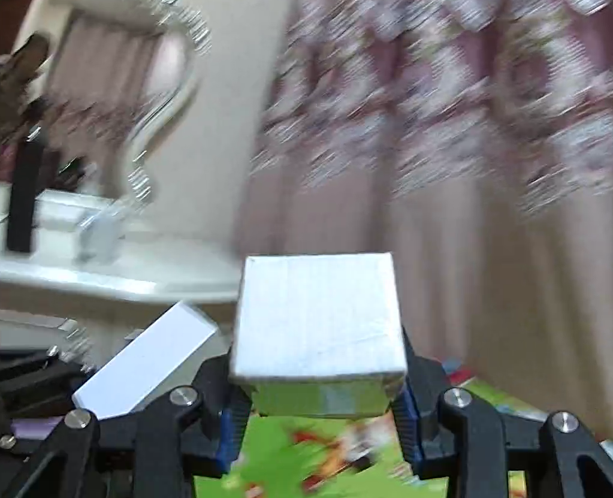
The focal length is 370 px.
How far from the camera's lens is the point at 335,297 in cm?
9.0

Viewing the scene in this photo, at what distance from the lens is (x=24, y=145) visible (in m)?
0.448

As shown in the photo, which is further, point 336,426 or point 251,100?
point 251,100

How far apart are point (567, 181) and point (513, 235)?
0.148 m

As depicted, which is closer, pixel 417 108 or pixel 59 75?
pixel 417 108

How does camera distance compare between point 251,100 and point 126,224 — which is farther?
point 251,100

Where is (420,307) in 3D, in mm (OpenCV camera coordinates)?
(242, 127, 755)

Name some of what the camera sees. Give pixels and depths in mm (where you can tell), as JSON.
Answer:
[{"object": "squat white cardboard box", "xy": [317, 330], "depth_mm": 85}, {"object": "ornate silver-framed mirror", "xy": [59, 56]}]

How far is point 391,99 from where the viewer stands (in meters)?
0.825

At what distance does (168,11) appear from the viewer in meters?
0.820

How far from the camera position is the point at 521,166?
0.579 m

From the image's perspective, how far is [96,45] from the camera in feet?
8.918

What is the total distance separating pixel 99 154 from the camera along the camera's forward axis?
301.1 cm

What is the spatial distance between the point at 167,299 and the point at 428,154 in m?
0.567

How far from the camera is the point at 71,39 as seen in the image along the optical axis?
2.493 m

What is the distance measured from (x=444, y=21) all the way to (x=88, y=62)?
3.371m

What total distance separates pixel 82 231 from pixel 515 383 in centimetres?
85.4

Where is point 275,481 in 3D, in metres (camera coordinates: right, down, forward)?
(-0.041, 0.292, 0.394)
